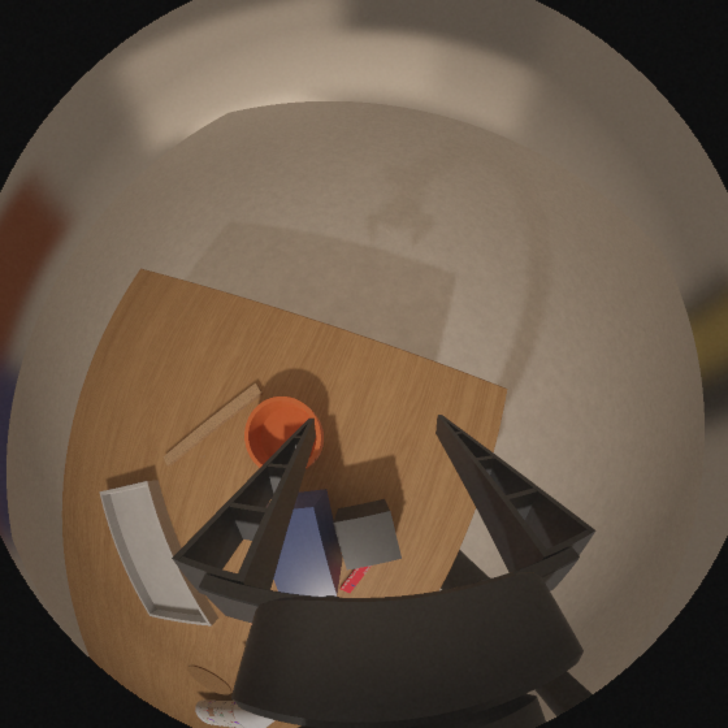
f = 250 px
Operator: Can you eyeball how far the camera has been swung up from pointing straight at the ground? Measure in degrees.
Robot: 18
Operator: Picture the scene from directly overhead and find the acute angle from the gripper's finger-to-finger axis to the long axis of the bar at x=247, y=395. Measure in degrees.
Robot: 37
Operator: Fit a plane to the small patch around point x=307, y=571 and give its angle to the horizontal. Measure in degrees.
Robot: 0
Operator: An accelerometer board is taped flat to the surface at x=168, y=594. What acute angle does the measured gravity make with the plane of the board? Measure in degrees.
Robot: 90
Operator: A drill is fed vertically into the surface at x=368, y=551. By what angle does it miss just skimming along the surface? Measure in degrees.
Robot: 90
